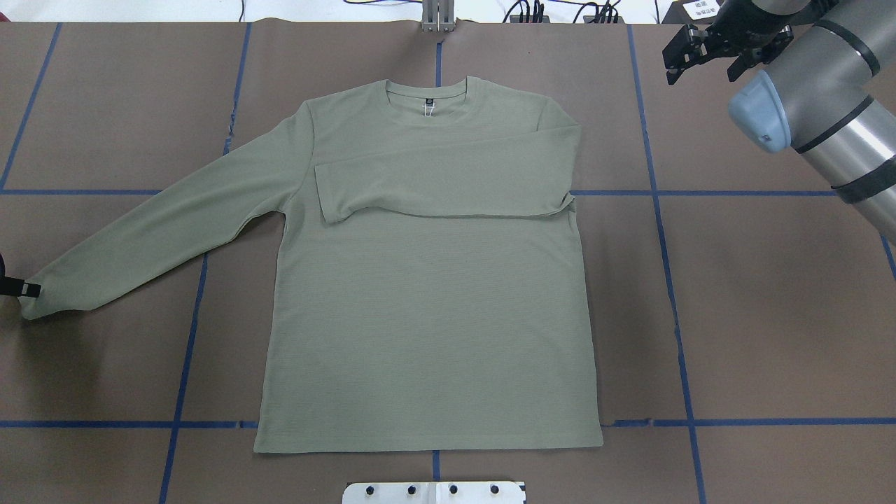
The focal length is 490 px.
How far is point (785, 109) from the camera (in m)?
0.474
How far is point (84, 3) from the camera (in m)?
1.189
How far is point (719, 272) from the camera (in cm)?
85.2
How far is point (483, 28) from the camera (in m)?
1.035
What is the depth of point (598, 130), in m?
0.946
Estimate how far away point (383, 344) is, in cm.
79.8
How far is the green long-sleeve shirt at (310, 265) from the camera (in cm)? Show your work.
Real span ≈ 93.0 cm
Edge pixels: (37, 271), (583, 259)
Span in pixels = √((583 - 37)² + (271 - 259)²) = 546 px
Depth = focal length · real span / span in pixels = 490 · 93.0 / 546 = 83.5 cm
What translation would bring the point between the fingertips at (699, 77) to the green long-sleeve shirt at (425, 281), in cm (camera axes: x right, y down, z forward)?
-41.0, 30.7, 11.2
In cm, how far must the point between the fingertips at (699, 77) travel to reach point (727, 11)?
14.2
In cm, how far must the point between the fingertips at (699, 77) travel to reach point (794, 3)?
18.9
